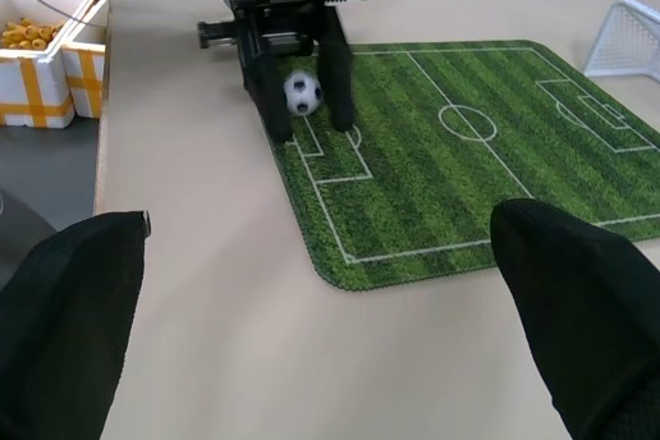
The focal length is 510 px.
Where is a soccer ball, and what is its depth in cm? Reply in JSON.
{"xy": [302, 90], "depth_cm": 26.6}
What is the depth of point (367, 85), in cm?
30.8
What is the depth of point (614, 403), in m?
0.07
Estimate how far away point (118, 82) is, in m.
0.28
